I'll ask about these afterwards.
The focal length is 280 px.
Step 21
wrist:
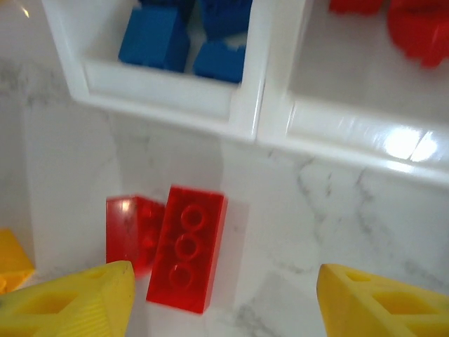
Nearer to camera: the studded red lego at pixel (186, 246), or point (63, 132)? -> the studded red lego at pixel (186, 246)
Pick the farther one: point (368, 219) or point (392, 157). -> point (368, 219)
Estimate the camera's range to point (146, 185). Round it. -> roughly 7 inches
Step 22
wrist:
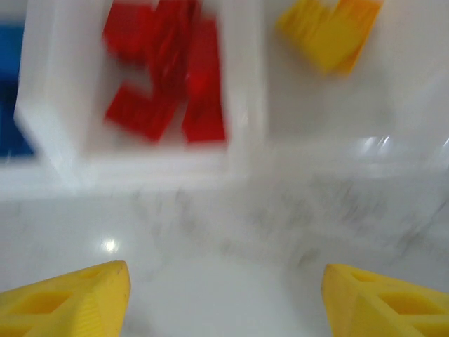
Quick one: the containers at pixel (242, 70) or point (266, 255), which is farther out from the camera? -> point (266, 255)
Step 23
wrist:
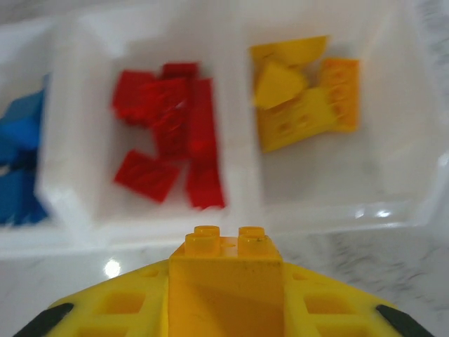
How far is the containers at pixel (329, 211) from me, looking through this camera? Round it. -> roughly 7 inches
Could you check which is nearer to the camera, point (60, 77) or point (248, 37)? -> point (60, 77)
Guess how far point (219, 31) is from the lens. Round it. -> roughly 7 inches
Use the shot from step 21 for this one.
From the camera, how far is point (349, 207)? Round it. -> roughly 6 inches
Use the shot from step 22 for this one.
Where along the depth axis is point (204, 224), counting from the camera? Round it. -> roughly 8 inches
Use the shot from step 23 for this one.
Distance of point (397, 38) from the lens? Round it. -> roughly 7 inches
